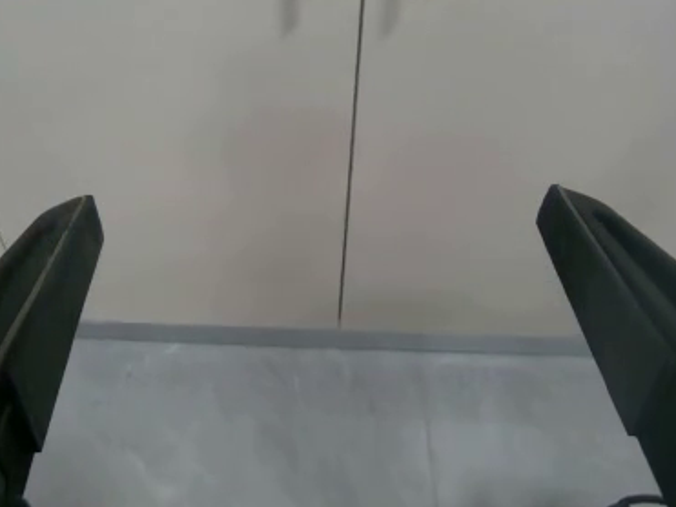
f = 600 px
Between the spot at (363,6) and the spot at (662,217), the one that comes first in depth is the spot at (363,6).
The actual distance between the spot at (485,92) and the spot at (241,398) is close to 493 millimetres.
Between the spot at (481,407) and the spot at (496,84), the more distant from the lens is the spot at (481,407).
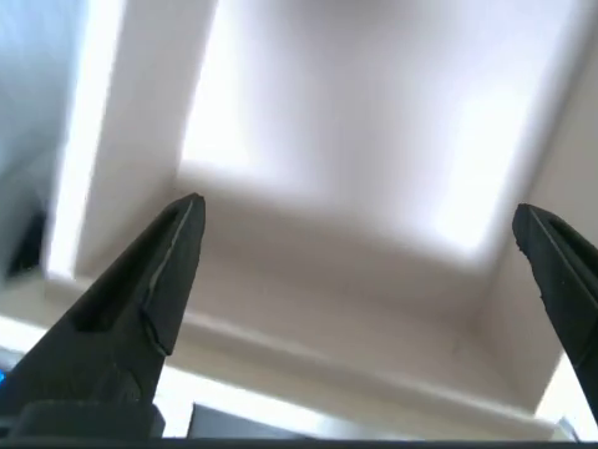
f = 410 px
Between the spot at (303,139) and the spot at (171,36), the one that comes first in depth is the spot at (171,36).
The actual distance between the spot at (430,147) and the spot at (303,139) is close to 122 millimetres.
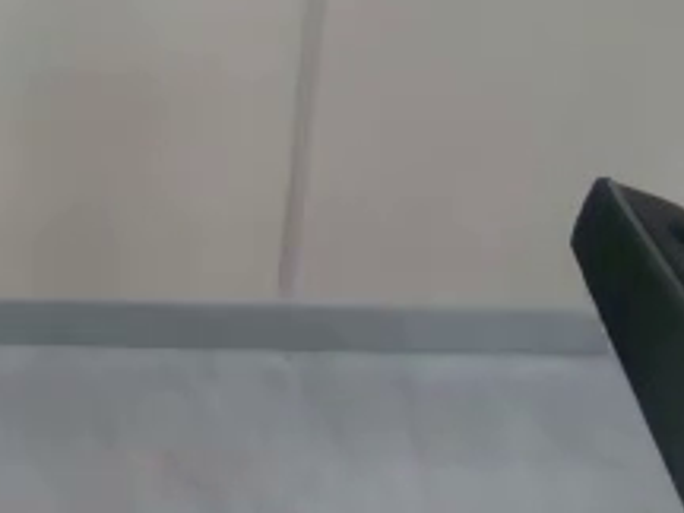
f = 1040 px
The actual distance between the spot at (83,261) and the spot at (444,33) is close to 318 millimetres.
